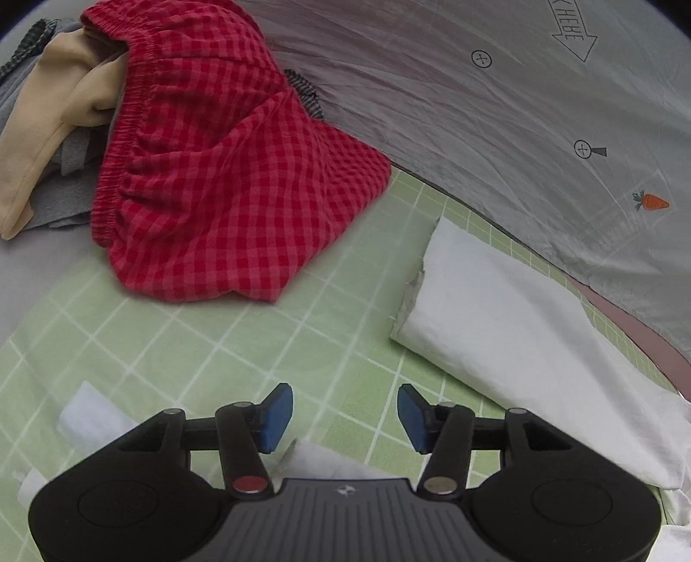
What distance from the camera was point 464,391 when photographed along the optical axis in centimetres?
23.7

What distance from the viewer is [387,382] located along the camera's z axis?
21.9 centimetres

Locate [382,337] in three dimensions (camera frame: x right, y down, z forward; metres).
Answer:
(0.026, 0.018, 0.242)

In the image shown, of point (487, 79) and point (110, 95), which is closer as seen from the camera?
point (110, 95)

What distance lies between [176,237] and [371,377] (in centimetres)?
16.5

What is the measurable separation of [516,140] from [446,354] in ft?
1.154

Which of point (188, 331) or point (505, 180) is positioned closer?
point (188, 331)

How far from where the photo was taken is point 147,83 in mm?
153

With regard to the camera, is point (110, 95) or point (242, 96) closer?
point (110, 95)

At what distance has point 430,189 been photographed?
1.401 ft

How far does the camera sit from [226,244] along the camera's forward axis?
0.678 ft

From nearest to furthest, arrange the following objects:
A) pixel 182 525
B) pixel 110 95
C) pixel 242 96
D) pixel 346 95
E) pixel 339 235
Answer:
pixel 182 525
pixel 110 95
pixel 242 96
pixel 339 235
pixel 346 95

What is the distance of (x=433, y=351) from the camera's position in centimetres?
22.5

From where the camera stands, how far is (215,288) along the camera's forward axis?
19.9 centimetres

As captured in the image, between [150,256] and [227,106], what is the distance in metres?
0.130

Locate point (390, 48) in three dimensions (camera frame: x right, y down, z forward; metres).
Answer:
(0.060, -0.373, 0.342)

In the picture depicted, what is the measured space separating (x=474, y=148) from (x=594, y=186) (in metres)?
0.192

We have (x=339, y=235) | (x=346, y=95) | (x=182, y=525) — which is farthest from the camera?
(x=346, y=95)

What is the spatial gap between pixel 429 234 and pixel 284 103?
211 mm

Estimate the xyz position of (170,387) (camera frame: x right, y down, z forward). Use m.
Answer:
(-0.103, 0.043, 0.166)

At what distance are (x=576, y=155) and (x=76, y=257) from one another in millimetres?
581

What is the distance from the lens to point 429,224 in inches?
14.57

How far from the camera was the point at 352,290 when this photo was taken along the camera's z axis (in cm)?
25.9
